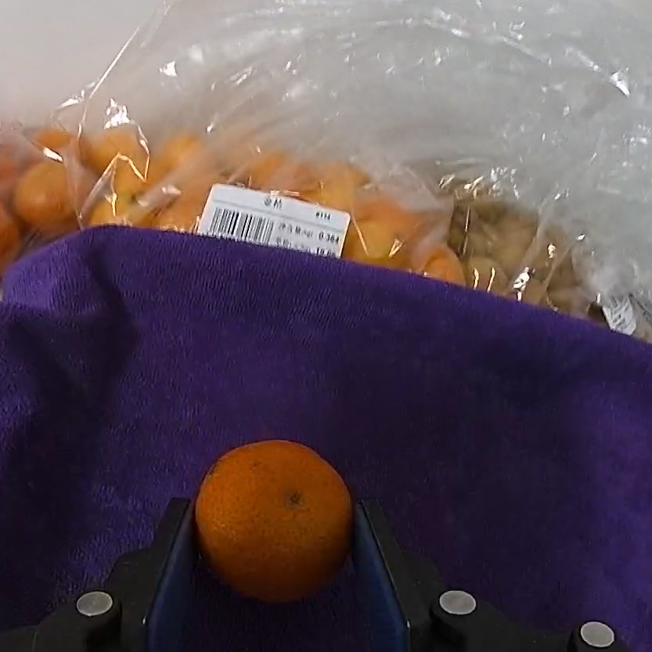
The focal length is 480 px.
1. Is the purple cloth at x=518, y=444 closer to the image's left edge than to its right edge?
No.
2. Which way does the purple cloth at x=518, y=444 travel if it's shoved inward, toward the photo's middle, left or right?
Left.
